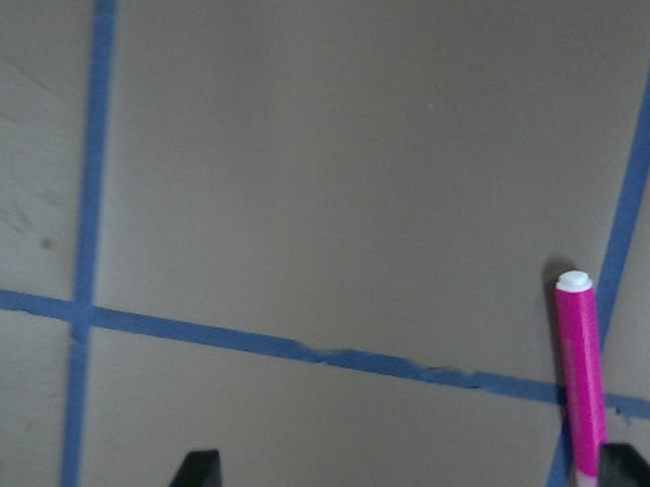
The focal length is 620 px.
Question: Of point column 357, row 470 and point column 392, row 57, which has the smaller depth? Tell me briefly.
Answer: Point column 392, row 57 is closest.

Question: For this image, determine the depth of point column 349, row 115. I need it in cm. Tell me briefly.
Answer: Looks like 25.3 centimeters.

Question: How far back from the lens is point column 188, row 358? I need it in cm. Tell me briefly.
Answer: Close to 28.3 centimeters.

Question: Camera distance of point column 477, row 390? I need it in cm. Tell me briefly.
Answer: Approximately 27.6 centimeters.

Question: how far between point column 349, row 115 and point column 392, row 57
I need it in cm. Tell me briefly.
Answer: roughly 2.8 centimeters

